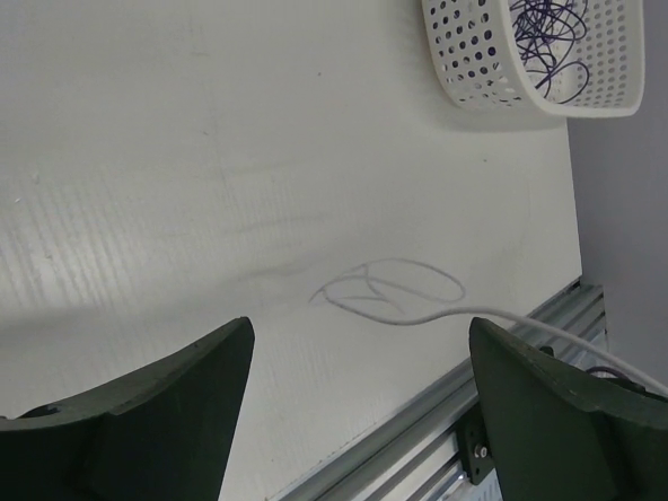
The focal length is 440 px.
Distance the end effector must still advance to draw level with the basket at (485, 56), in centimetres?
26.1 cm

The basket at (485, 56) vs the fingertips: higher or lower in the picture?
higher

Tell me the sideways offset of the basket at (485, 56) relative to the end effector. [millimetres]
94 mm to the right

